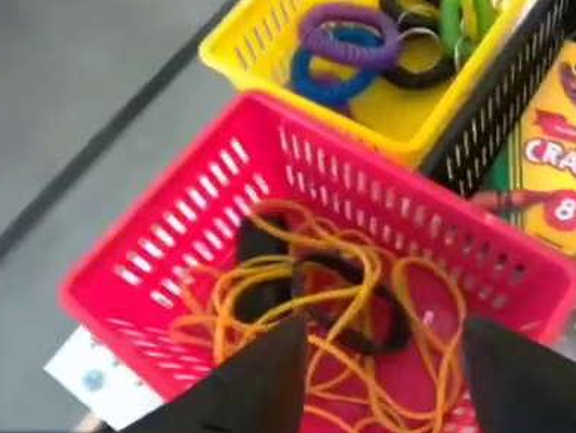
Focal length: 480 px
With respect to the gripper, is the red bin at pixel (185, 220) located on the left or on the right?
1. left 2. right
1.
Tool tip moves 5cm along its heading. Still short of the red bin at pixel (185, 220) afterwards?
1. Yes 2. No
1.
